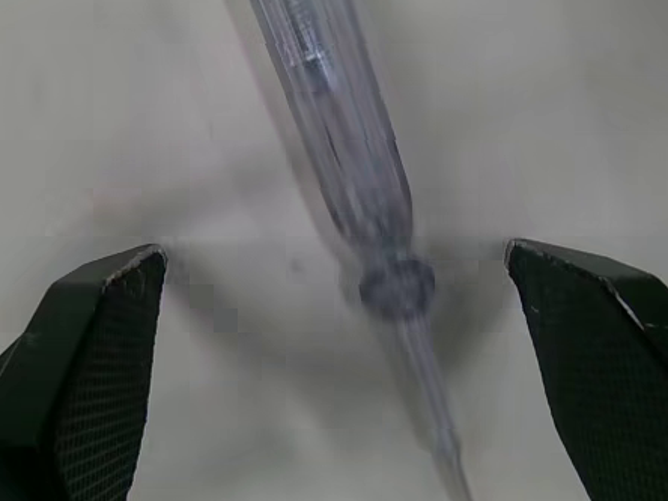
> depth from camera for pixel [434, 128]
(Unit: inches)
3.8 inches.
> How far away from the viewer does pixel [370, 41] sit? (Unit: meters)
0.092 meters.
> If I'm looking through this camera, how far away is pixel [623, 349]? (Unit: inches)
2.9 inches.
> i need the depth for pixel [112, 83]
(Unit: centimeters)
9.0 centimeters.
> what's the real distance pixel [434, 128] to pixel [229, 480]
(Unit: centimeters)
8.0 centimeters.
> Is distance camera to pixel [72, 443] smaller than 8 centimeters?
Yes.
